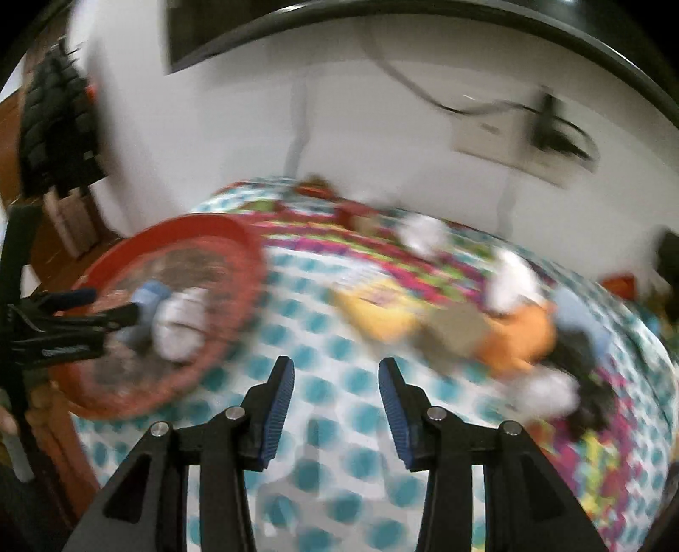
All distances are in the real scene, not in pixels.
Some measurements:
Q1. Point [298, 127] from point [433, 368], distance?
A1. Approx. 426 mm

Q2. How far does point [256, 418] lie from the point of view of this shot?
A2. Approx. 73 mm

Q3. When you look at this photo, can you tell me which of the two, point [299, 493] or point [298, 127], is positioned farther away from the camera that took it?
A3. Point [298, 127]

